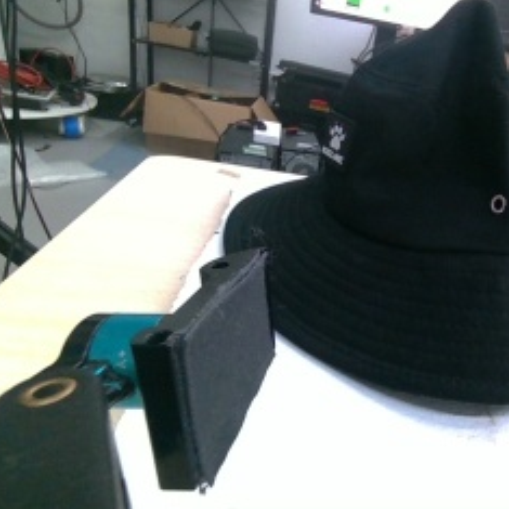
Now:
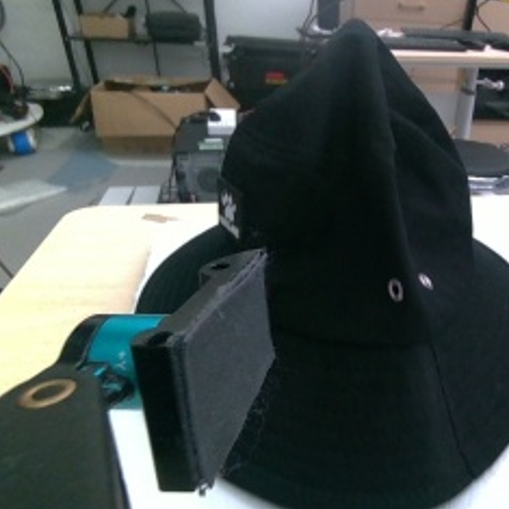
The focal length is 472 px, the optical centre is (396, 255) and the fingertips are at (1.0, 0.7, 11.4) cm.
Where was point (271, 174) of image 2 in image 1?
[391, 102]
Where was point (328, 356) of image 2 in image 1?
[423, 260]
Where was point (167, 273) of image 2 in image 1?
[242, 216]
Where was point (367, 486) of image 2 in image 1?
[453, 369]
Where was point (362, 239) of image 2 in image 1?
[470, 161]
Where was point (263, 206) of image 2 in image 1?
[375, 133]
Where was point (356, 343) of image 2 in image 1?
[453, 249]
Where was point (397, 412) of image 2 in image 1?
[485, 313]
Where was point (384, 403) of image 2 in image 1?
[474, 303]
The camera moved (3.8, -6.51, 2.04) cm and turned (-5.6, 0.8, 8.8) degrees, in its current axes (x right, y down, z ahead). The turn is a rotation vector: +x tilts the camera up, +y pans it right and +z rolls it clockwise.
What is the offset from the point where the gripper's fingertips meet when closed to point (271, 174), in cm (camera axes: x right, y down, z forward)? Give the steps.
Match in image 1: (391, 102)
Lens distortion: small
Corrected for the turn = (391, 102) rotated by (5.6, -0.8, -8.8) degrees = (356, 52)
Parallax in y = 52 - 174 = -122 px
Pixels from centre = 52 - 255 = -203 px
Depth = (focal length * move down - pixels from centre * move ahead) / parallax = (472 * (-6.51) - (-203) * 2.04) / (-122) = (-3072.72 - (-414.12)) / (-122) = -2658.6 / (-122) = 21.8 cm
Right of the camera = (x - centre x) * depth / focal length = (271 - 396) * 21.8 / 472 = -5.8 cm
Down from the camera = (y - centre y) * depth / focal length = (174 - 255) * 21.8 / 472 = -3.7 cm
Offset = (right, down, depth) - fingertips = (-5.8, -3.7, 21.8) - (1.0, 0.7, 11.4) = (-6.8, -4.4, 10.4) cm
If I closed now, would that point be between the fingertips? no
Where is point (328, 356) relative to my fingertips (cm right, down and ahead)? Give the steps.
Match in image 1: (423, 260)
Lens distortion: small
Corrected for the turn = (423, 260) rotated by (5.6, -0.8, -8.8) degrees = (413, 210)
Parallax in y = 210 - 356 = -146 px
Pixels from centre = 210 - 255 = -45 px
Depth = (focal length * move down - pixels from centre * move ahead) / parallax = (472 * (-6.51) - (-45) * 2.04) / (-146) = (-3072.72 - (-91.8)) / (-146) = -2980.92 / (-146) = 20.4 cm
Right of the camera = (x - centre x) * depth / focal length = (328 - 396) * 20.4 / 472 = -2.9 cm
Down from the camera = (y - centre y) * depth / focal length = (356 - 255) * 20.4 / 472 = 4.4 cm
Offset = (right, down, depth) - fingertips = (-2.9, 4.4, 20.4) - (1.0, 0.7, 11.4) = (-3.9, 3.7, 9.0) cm
If I closed now, would that point be between the fingertips? no
